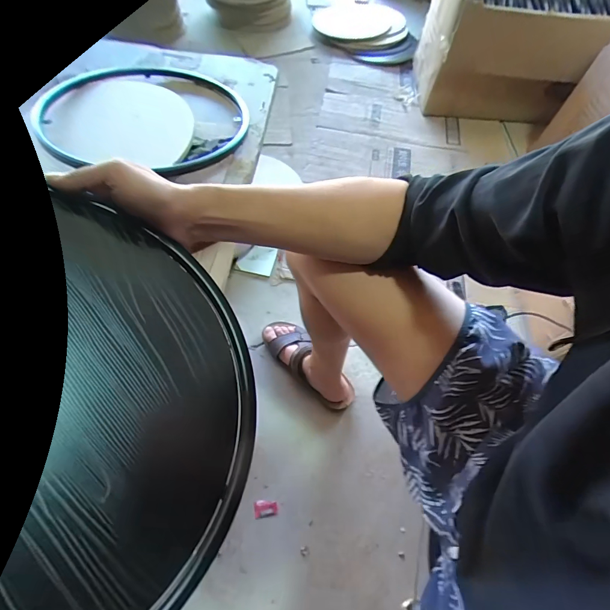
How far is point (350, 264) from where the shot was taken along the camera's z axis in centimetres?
41.1

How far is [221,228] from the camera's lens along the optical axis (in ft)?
1.232

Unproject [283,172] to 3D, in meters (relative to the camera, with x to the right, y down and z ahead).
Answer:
(-0.079, -0.475, 1.322)

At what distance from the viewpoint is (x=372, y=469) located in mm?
830

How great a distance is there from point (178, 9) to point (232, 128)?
1.811 m

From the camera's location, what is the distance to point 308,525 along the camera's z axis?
77.8 centimetres

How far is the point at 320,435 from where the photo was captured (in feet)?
2.813

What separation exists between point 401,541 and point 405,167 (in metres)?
1.217

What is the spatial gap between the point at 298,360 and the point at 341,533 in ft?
1.230

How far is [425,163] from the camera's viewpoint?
4.645 ft

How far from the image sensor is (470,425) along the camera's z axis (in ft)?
1.415

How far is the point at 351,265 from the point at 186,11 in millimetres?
2328

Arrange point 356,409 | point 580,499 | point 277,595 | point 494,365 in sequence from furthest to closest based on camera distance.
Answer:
point 356,409 → point 277,595 → point 494,365 → point 580,499

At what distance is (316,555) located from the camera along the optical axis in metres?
0.747

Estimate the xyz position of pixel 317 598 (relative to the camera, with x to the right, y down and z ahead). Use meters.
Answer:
(0.025, 0.573, 0.717)

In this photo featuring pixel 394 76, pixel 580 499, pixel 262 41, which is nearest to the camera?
pixel 580 499

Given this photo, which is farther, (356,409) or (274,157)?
(274,157)

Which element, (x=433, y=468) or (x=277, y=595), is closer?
(x=433, y=468)

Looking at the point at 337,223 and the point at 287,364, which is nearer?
the point at 337,223

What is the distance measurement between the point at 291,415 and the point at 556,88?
1630 millimetres

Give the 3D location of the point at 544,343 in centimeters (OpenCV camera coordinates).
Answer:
(57.9, 9.2, 88.7)

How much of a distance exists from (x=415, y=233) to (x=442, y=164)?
1.254 meters

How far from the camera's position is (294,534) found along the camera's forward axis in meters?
0.765
